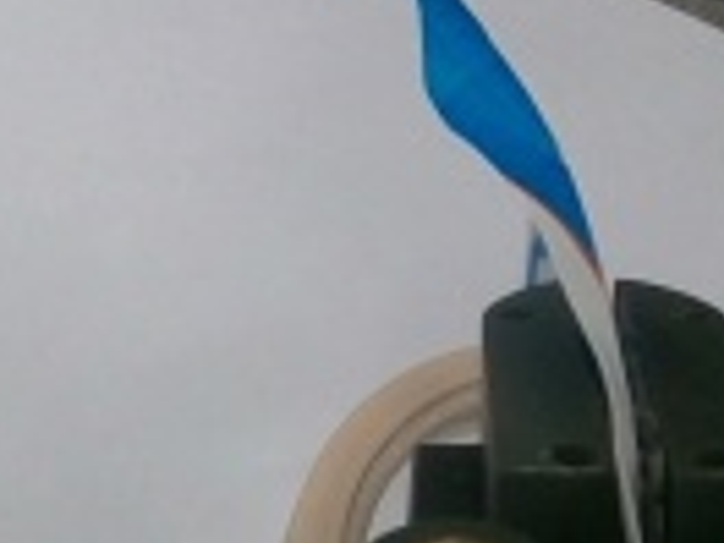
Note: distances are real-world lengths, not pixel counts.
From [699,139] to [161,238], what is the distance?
0.523ft

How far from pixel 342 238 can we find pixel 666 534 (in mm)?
219

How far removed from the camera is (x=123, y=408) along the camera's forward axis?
265mm

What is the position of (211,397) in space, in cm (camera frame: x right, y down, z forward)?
(-3.3, 2.9, 27.0)

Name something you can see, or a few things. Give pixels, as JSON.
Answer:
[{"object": "blue strip", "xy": [474, 79]}]

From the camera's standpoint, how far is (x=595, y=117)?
0.348m

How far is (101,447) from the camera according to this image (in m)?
0.258

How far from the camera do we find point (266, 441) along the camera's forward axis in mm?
265

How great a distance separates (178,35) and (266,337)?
0.101 metres

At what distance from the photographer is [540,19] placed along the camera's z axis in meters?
0.370

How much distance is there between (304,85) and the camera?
1.106 ft

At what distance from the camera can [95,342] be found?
0.901 feet

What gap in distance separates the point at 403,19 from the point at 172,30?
66 mm

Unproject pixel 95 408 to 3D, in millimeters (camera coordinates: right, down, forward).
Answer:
(-56, 30, 264)

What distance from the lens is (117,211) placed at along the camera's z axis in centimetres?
29.9
